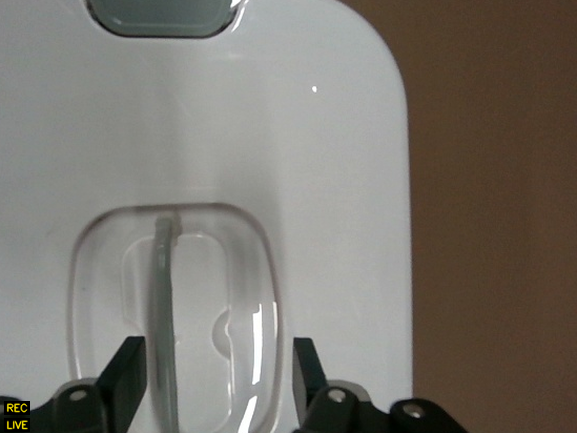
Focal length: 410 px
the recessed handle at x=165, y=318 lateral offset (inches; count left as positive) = 1
